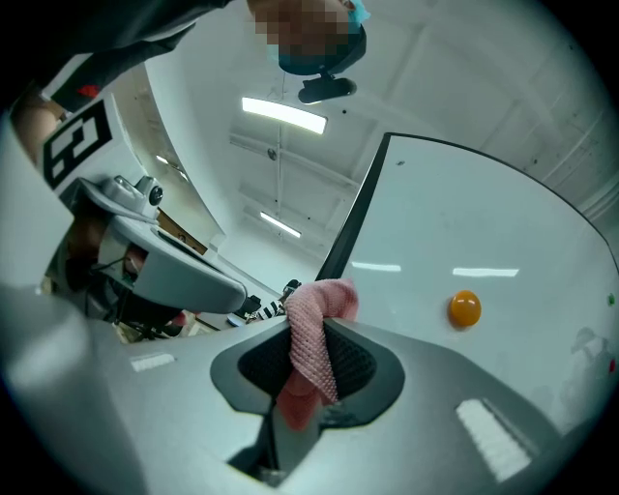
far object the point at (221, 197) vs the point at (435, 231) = The point at (221, 197)
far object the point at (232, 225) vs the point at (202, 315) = The point at (232, 225)
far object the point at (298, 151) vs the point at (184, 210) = The point at (184, 210)
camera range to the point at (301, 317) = 0.09 meters
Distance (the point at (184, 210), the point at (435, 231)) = 6.80 meters
